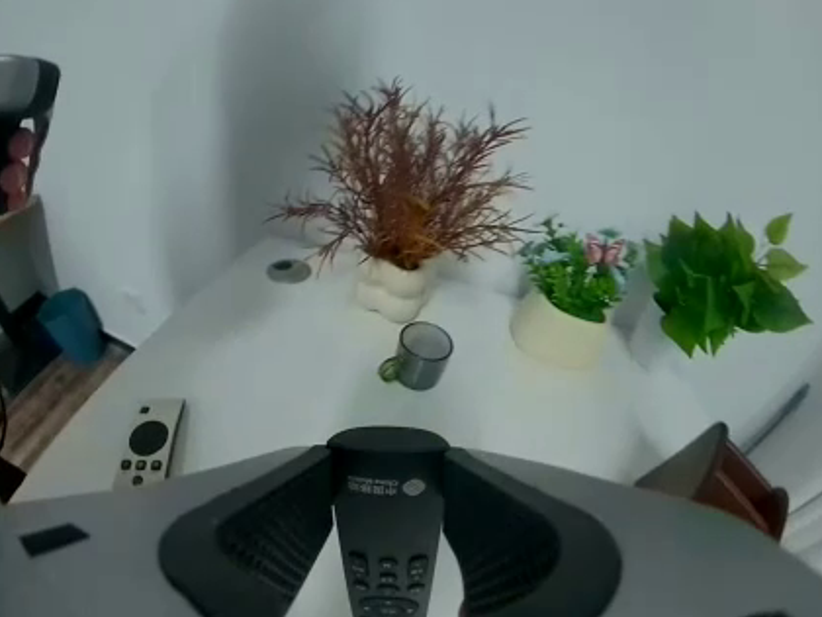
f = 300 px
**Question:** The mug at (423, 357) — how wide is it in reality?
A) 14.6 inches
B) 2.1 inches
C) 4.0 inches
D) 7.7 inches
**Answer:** B

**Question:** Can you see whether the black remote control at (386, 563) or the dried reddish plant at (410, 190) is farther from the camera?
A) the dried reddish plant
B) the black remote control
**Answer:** A

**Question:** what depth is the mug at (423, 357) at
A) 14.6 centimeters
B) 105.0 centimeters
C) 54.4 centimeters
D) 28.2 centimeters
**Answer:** D

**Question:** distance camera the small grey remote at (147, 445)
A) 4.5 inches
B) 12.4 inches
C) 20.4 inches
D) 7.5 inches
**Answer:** D

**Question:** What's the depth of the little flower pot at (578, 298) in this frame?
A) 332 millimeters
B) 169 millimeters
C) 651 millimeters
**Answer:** A

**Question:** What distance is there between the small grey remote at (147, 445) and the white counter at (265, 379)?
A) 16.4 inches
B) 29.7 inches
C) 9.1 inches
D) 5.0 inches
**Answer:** D

